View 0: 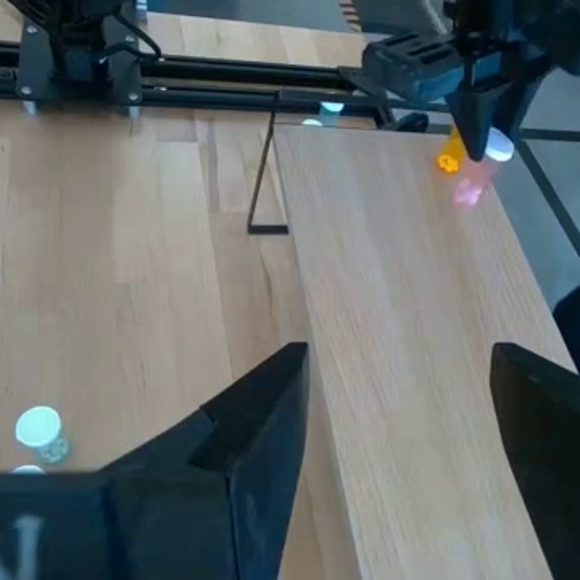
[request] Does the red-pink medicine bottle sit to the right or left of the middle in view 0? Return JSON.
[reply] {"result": "right"}
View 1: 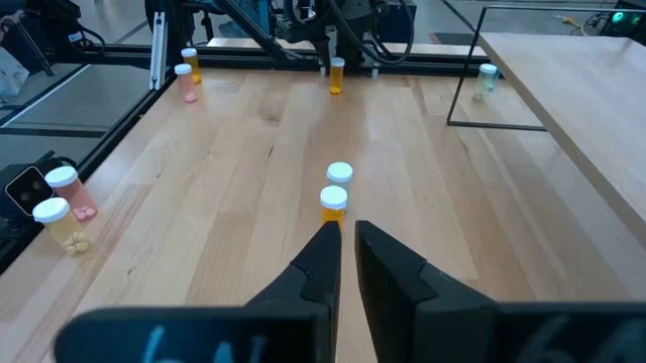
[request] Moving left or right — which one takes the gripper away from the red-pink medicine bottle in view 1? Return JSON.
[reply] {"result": "right"}
